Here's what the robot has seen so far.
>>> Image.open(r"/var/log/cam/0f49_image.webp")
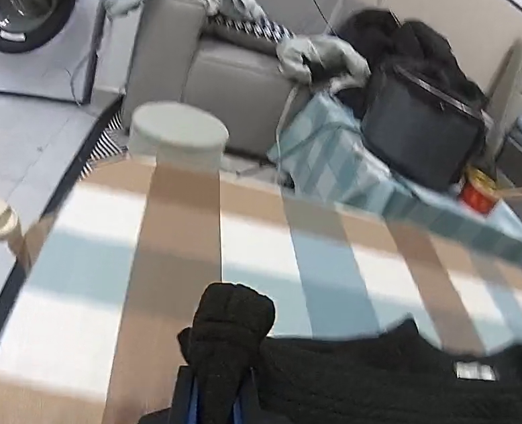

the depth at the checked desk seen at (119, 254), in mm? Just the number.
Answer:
258
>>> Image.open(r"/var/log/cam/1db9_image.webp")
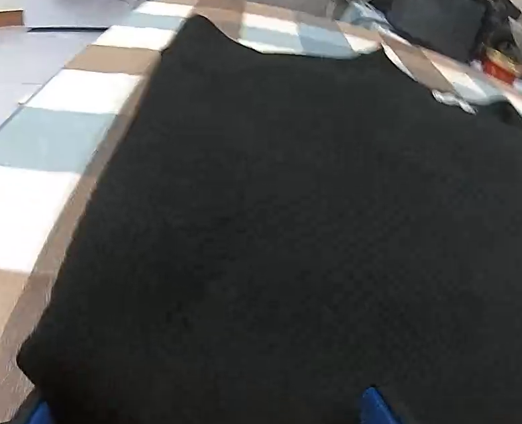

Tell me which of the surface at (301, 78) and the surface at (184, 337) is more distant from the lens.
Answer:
surface at (301, 78)
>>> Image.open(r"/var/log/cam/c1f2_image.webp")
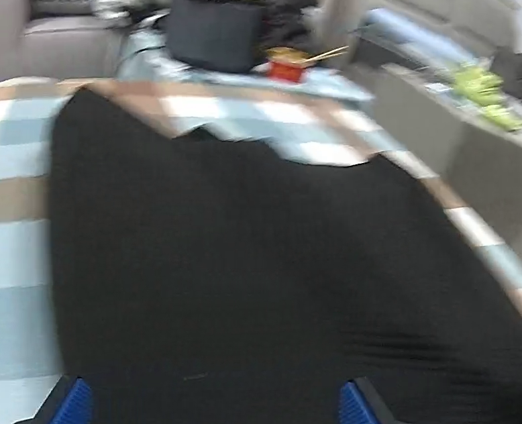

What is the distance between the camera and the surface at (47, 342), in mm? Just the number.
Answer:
184
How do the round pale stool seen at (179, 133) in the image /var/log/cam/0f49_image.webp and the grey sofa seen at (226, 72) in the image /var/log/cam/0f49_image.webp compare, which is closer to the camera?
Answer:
round pale stool
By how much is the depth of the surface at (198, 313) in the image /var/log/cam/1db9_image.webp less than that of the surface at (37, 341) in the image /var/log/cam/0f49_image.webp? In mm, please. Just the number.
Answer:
62
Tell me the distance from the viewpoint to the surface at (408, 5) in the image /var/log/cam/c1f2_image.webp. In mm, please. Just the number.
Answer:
2400
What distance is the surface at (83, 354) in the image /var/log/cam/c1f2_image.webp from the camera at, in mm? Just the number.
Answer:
174
